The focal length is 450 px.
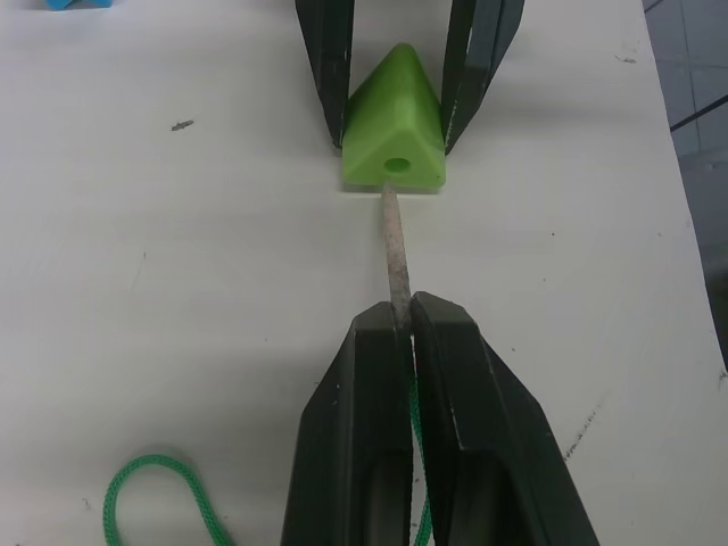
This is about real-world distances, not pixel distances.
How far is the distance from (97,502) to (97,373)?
3.2cm

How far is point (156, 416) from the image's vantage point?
0.384 feet

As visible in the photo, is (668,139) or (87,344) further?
(668,139)

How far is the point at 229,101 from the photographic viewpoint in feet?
0.494

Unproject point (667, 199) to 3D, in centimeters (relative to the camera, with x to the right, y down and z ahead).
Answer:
(9.6, -2.3, 14.1)

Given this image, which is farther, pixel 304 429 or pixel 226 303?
pixel 226 303

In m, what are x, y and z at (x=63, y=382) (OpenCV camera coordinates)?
(-0.082, 0.030, 0.120)

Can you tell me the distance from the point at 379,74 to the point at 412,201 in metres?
0.038

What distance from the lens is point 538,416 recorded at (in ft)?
0.213

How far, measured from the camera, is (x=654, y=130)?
0.149 m

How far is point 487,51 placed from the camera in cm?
11.9

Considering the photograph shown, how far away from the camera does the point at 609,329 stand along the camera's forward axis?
127 millimetres

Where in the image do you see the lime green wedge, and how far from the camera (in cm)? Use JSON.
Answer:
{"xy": [394, 134], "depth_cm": 11.7}

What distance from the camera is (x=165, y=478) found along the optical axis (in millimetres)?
112

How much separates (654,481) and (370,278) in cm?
9.1

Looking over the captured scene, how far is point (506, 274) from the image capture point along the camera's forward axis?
131 millimetres

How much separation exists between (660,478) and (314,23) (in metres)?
0.148

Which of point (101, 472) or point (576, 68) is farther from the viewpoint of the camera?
point (576, 68)
